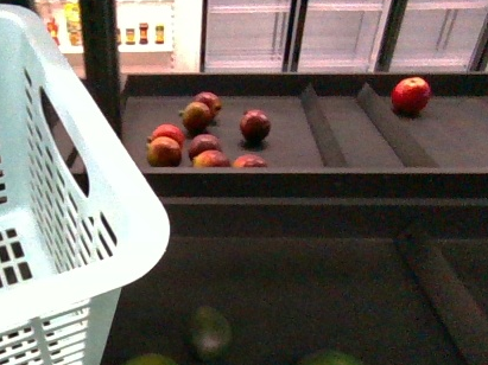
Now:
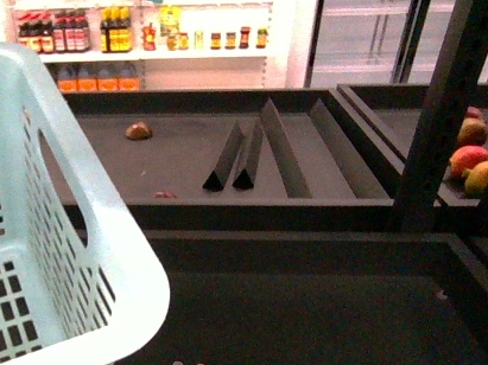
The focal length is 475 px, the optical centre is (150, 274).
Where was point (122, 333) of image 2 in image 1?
[125, 264]
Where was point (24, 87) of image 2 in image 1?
[25, 48]
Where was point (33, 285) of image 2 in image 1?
[36, 250]
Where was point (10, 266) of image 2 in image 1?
[12, 232]
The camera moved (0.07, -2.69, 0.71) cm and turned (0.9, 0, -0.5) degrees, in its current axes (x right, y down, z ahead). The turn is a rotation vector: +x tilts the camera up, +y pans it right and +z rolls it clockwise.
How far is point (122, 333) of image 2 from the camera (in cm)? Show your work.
Match in image 1: (125, 264)
Lens distortion: small
Corrected for the turn = (125, 264) rotated by (-0.9, 0, 0.5) degrees = (125, 271)
Parallax in y = 271 - 333 = -62 px
Pixels from centre = 271 - 274 = -3 px
Depth = (focal length * move down - pixels from centre * move ahead) / parallax = (475 * (-2.69) - (-3) * 0.71) / (-62) = (-1277.75 - (-2.13)) / (-62) = -1275.62 / (-62) = 20.6 cm
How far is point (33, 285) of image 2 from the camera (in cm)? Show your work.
Match in image 1: (36, 250)
Lens distortion: small
Corrected for the turn = (36, 250) rotated by (-0.9, 0, 0.5) degrees = (36, 256)
Parallax in y = 256 - 285 = -29 px
Pixels from centre = 256 - 274 = -18 px
Depth = (focal length * move down - pixels from centre * move ahead) / parallax = (475 * (-2.69) - (-18) * 0.71) / (-29) = (-1277.75 - (-12.78)) / (-29) = -1264.97 / (-29) = 43.6 cm
